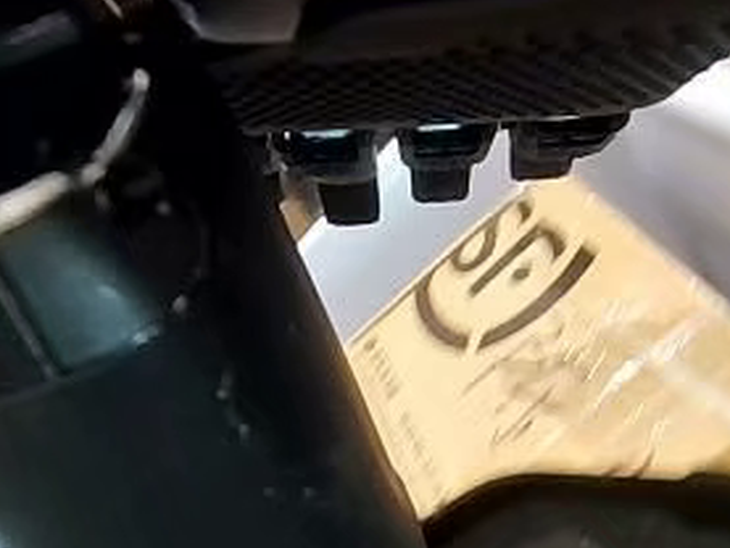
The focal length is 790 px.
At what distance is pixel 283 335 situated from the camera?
61 mm

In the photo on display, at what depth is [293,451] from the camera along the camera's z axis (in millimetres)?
60

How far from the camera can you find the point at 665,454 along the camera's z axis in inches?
10.08

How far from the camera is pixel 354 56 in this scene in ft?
0.214

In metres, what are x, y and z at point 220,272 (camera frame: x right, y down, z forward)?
(-0.010, 0.000, 0.057)

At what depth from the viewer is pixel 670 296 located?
0.307 m

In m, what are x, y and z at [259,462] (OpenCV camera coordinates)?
(-0.008, 0.014, 0.058)

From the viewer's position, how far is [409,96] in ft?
0.244

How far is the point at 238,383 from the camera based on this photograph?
0.189ft

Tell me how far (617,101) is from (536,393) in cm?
26.3

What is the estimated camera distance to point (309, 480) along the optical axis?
0.200 ft

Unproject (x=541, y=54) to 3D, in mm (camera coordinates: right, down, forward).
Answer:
(14, -17, 67)

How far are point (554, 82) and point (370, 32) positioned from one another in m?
0.020

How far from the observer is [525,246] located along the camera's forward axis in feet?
1.318

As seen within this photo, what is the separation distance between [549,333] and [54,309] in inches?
12.27
